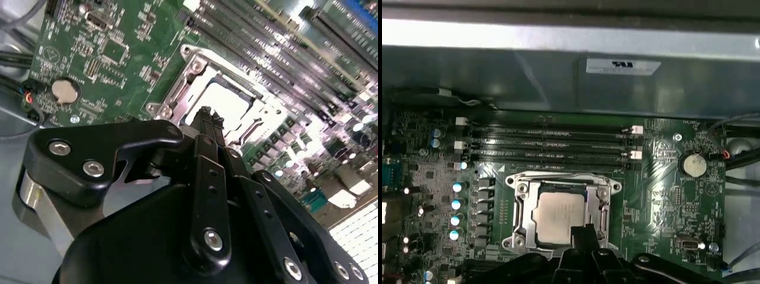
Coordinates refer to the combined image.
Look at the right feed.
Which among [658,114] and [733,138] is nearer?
[658,114]

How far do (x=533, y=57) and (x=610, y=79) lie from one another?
1.62 inches

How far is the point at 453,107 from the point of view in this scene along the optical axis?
0.695 ft

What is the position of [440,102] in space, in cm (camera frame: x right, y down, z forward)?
(-10.9, -3.5, 19.6)

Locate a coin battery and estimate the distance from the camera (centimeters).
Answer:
(693,164), 20.0 centimeters

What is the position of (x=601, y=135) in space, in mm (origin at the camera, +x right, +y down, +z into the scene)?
(28, -8, 207)

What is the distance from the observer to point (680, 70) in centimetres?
9.9

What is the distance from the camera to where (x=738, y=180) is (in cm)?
21.7

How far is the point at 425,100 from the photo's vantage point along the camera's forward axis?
7.39 inches

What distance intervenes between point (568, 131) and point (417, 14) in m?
0.153

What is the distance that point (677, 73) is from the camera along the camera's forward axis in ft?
0.337

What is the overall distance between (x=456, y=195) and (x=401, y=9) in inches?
6.98

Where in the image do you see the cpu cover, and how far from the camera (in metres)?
[604,204], 0.201 metres

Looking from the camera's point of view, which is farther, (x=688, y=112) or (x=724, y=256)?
(x=724, y=256)

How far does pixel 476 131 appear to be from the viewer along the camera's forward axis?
20.7 centimetres

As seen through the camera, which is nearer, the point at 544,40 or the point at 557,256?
the point at 544,40

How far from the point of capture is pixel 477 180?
210mm

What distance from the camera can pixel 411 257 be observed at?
0.207m
